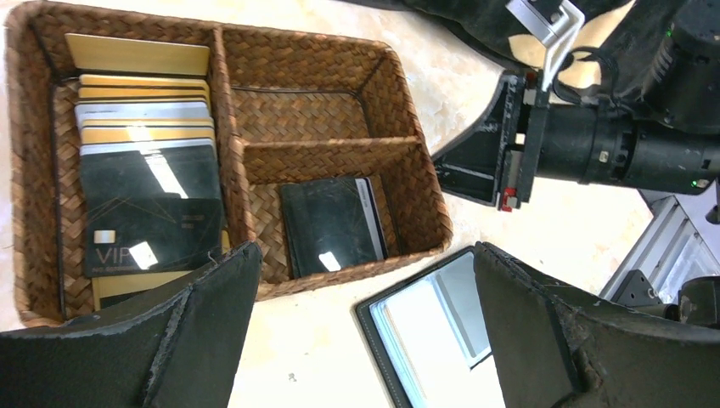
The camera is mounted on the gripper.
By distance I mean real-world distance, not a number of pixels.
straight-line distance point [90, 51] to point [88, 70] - 1.8 cm.
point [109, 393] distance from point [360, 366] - 26.7 cm.
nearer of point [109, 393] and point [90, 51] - Point [109, 393].
